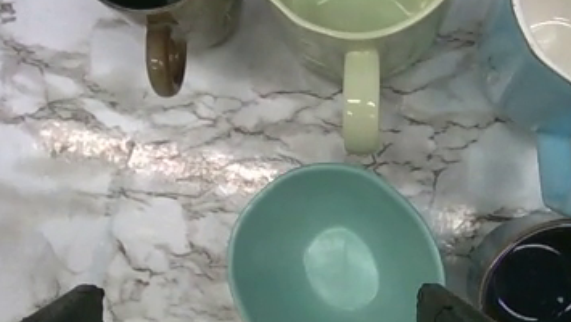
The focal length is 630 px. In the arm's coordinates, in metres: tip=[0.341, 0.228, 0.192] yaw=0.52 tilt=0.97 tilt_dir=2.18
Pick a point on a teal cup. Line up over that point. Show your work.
Teal cup: at (335, 255)
Spot straight below the gripper: (318, 286)
Error right in the image ≈ 0.009 m
Error up in the image ≈ 0.016 m
Image right, in the arm's axes = (cos(yaw), sin(yaw)) = (cos(0.52), sin(0.52)) = (0.868, 0.497)
Image up, in the arm's axes = (-sin(yaw), cos(yaw)) = (-0.497, 0.868)
Move = error right × image right + error up × image up = 0.009 × (0.868, 0.497) + 0.016 × (-0.497, 0.868) = (0.000, 0.018) m
Goal = tip + move = (0.341, 0.228) + (0.000, 0.018) = (0.341, 0.246) m
Length of the move = √(0.000² + 0.018²) = 0.018 m
Already lined up (within 0.02 m)? 0.018 < 0.02, so yes
